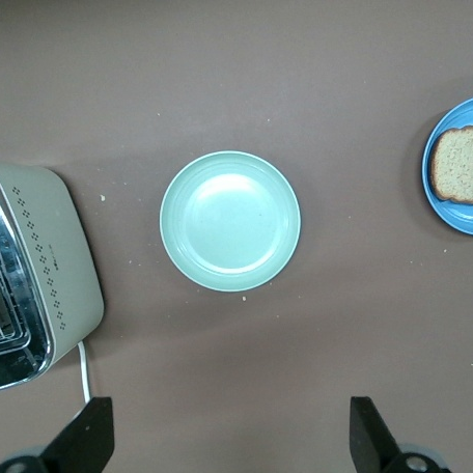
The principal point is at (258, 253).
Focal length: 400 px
camera frame (x forward, y left, z up): where is the toaster relative to the fingertip point, in centimetres?

24.2, 25.1, 8.7

